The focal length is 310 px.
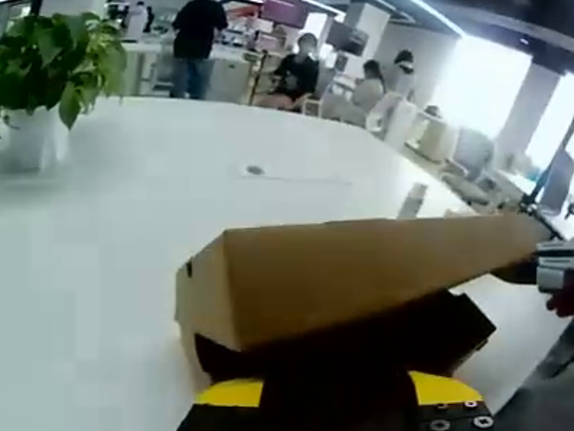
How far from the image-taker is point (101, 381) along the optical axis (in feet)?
0.685

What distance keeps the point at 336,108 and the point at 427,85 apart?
298.0 centimetres

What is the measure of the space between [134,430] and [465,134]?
3.266 m

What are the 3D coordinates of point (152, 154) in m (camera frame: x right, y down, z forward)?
(-0.291, -0.131, 0.599)

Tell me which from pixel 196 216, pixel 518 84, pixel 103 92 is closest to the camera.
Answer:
pixel 196 216

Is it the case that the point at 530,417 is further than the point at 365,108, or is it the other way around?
the point at 365,108

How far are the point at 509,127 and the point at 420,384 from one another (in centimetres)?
542.1

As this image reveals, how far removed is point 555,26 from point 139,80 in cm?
533.0

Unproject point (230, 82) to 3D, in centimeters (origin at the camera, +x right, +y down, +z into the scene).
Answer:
(-63.8, -138.6, 296.0)

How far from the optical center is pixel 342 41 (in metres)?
3.366

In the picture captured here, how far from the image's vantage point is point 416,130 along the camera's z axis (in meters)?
4.553

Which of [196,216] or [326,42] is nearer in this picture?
[196,216]

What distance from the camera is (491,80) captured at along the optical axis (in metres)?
4.043

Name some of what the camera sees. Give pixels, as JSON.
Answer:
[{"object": "white table", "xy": [26, 289]}, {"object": "cardboard box", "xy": [358, 281]}]

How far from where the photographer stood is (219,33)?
8.089ft

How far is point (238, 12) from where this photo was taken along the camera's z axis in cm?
484.3

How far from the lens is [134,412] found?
0.644ft

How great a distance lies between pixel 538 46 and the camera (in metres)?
3.044
